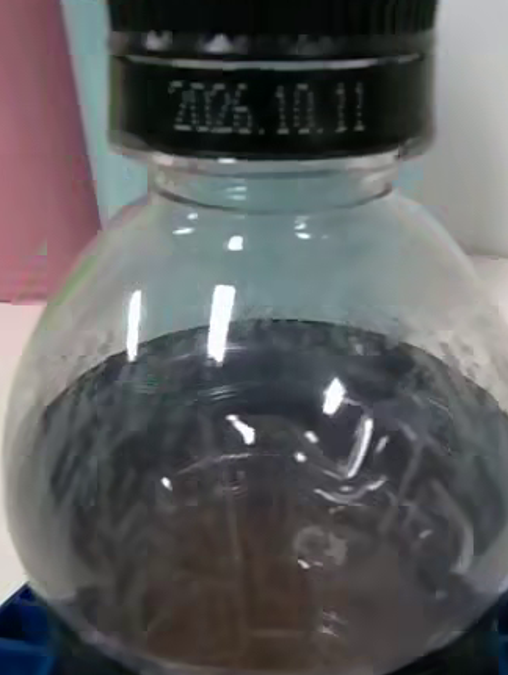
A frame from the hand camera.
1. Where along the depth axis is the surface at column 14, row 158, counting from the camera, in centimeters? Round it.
About 34 cm.
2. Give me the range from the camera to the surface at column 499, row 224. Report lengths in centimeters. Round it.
About 42 cm.
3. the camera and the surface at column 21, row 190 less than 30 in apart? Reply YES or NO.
YES.
